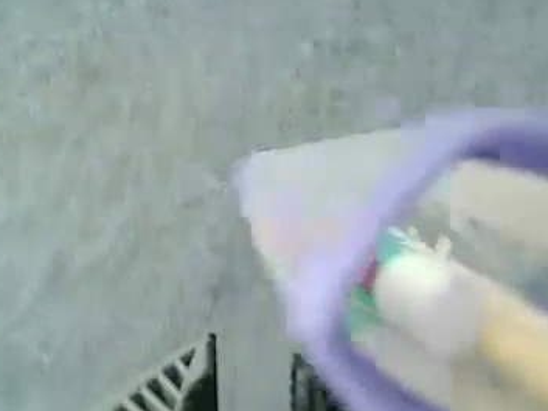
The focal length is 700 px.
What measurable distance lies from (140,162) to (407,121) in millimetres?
122

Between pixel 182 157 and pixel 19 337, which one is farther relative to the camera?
pixel 182 157

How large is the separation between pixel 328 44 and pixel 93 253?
14.7 cm

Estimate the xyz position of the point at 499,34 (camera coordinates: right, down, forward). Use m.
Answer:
(0.105, -0.079, 0.332)

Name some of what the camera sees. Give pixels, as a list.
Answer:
- pouch (399, 213)

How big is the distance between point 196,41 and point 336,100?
0.252 feet

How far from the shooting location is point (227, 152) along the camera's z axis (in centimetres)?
32.0

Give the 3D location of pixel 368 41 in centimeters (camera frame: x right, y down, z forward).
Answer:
(4.5, -7.8, 33.8)

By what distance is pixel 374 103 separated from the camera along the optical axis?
1.062 feet

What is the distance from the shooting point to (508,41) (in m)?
0.33

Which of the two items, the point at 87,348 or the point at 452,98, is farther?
the point at 452,98

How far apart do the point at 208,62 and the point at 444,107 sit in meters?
0.11

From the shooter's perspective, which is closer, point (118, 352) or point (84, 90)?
point (118, 352)

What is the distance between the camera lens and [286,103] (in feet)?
1.08

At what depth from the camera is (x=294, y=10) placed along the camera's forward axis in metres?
0.35

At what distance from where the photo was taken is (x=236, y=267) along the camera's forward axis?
0.30 meters

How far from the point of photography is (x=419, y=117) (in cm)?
31.8

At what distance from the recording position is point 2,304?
0.30 metres
